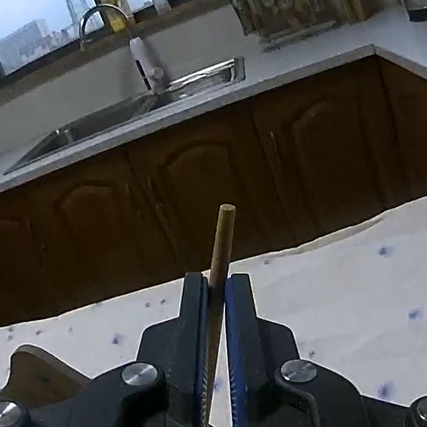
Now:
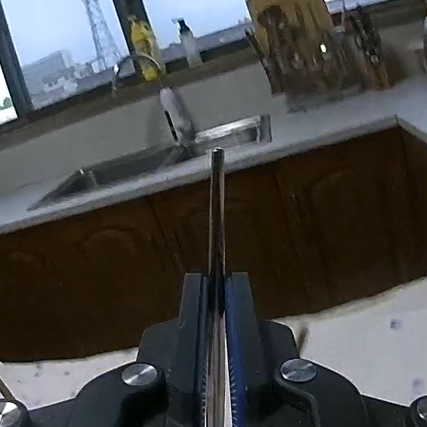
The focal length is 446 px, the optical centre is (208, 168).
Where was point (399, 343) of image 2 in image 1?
[391, 270]
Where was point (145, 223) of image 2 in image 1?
[122, 175]
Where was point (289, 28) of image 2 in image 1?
out of view
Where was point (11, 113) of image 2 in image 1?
out of view
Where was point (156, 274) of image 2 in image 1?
[139, 227]
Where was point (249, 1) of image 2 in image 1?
out of view
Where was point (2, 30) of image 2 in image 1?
out of view
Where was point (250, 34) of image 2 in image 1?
out of view
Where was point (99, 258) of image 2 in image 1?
[80, 216]
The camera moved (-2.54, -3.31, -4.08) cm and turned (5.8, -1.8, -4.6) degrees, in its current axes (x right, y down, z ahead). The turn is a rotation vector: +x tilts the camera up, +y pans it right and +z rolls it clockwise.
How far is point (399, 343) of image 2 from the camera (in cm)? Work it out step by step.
Match in image 1: (391, 270)
Lens distortion: too large to triangulate
Depth by eye: about 40.2 cm
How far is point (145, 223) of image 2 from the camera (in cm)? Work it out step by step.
Match in image 1: (122, 175)
Lens distortion: small
Corrected for the turn = (122, 175) rotated by (-5.8, 1.8, 4.6) degrees = (134, 214)
Disparity in x = 134 - 145 = -11 px
Pixels from centre = 134 - 208 = -74 px
Depth = (focal length * move right - pixels from centre * move ahead) / disparity = (446 * (-2.54) - (-74) * (-4.08)) / (-11) = (-1132.84 - 301.92) / (-11) = -1434.76 / (-11) = 130.4 cm
